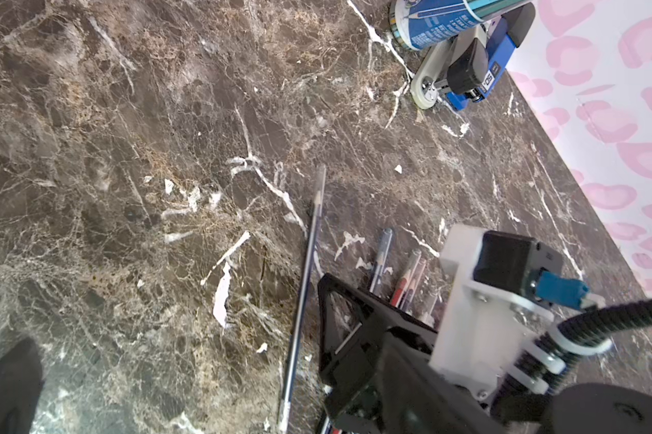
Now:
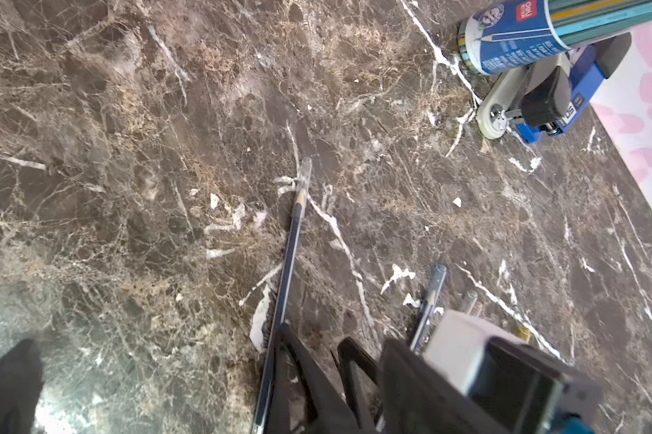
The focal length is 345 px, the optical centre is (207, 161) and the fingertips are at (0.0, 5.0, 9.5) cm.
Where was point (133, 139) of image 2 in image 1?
[82, 131]
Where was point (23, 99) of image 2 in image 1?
out of view
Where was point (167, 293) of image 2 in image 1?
[128, 280]
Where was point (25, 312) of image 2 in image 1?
out of view
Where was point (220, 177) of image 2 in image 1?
[173, 162]
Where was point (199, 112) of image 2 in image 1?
[147, 100]
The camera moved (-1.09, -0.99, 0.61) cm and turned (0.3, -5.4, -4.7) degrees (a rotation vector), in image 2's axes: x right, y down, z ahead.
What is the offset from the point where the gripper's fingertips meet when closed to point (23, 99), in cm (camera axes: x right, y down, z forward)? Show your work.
Same point in image 1: out of view, so can't triangulate
Estimated depth ~ 22.2 cm
Right of the camera ~ -11.8 cm
Down from the camera ~ -3.7 cm
Offset = (right, down, depth) - fingertips = (-11.8, -3.7, 22.2) - (0.0, 5.0, 9.5) = (-11.8, -8.7, 12.7) cm
Would the fingertips close on that exact spot? no
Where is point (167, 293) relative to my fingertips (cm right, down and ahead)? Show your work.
Same point in image 1: (128, 280)
Lens distortion: small, but non-square pixels can throw off triangulation
Estimated depth ~ 23.7 cm
Right of the camera ~ -2.7 cm
Down from the camera ~ 8.5 cm
Offset = (right, down, depth) - fingertips = (-2.7, 8.5, 23.7) - (0.0, 5.0, 9.5) = (-2.7, 3.5, 14.2) cm
Would the fingertips close on that exact spot? no
